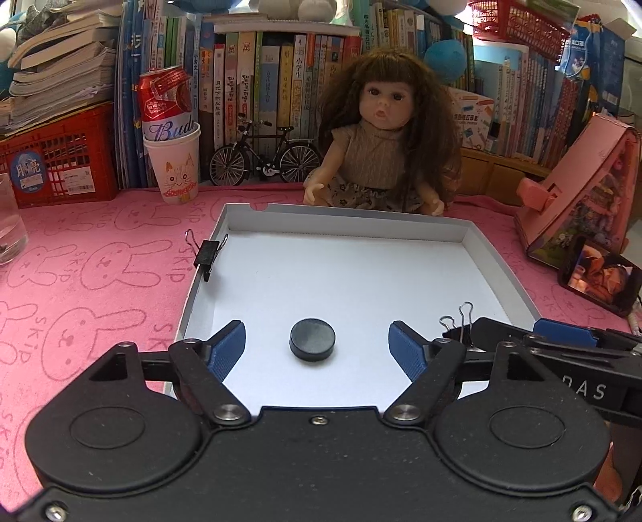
Prompt: What depth does the camera see the black round disc at (312, 344) at, in millimeters? Answer in a sentence.
Response: The camera depth at the black round disc at (312, 344) is 213 mm.

Prompt: What is the distance between the camera and the model bicycle at (264, 159), in millimeters? Answer in a sentence.
Response: The distance from the camera to the model bicycle at (264, 159) is 438 mm.

Prompt: Which has more distance from the camera: the red can at (166, 105) or the doll at (381, 148)? Answer in a sentence.
Response: In terms of distance to the camera, between the doll at (381, 148) and the red can at (166, 105) the larger belongs to the doll.

Prompt: Find out if the paper cup at (174, 164) is farther than 200 mm from the camera
Reply YES or NO.
Response: YES.

Prompt: I'm wondering how far the paper cup at (174, 164) is from the black round disc at (312, 344). Measure in millimeters. Answer in a sentence.
Response: The direct distance between the black round disc at (312, 344) and the paper cup at (174, 164) works out to 284 mm.

Prompt: depth from camera for the spot at pixel (287, 266)
Measure in millimeters. Answer in a sentence.
Response: The range from the camera to the spot at pixel (287, 266) is 296 mm.

